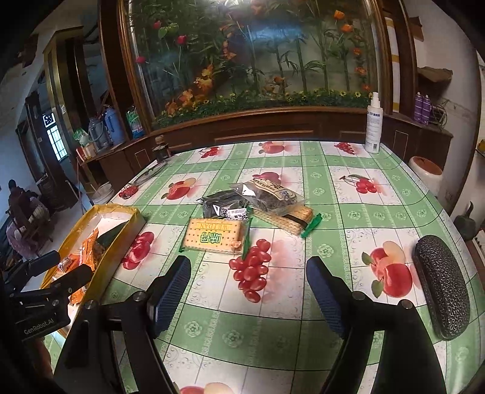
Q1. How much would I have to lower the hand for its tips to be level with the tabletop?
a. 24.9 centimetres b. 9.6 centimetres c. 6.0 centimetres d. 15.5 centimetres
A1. b

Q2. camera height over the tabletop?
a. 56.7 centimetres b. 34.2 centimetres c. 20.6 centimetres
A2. c

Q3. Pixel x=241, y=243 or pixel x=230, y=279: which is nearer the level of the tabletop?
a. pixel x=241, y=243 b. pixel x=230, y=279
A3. b

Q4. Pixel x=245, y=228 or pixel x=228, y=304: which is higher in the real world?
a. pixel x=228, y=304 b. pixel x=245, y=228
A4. b

